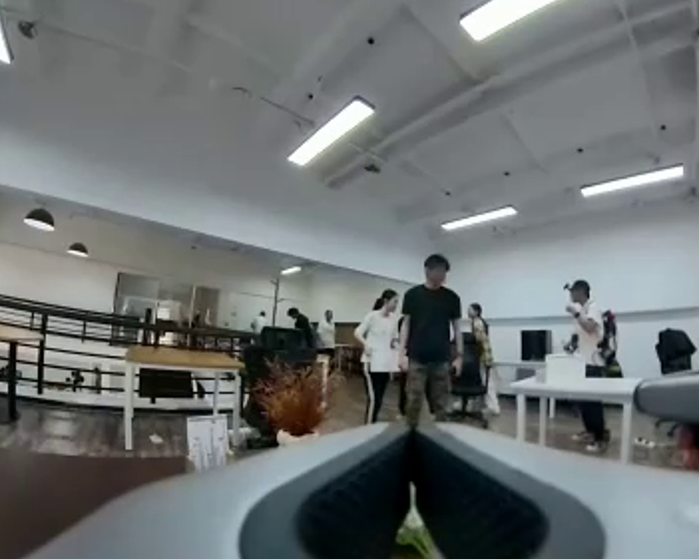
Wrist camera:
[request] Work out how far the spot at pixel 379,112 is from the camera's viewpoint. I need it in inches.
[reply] 122.0 in
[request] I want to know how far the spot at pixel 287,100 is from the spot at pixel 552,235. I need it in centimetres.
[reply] 437.1 cm
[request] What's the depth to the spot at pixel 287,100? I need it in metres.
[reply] 3.105 m
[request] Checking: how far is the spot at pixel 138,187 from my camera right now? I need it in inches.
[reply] 119.4 in
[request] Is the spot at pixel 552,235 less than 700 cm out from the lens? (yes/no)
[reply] yes
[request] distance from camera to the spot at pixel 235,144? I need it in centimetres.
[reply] 370.3 cm
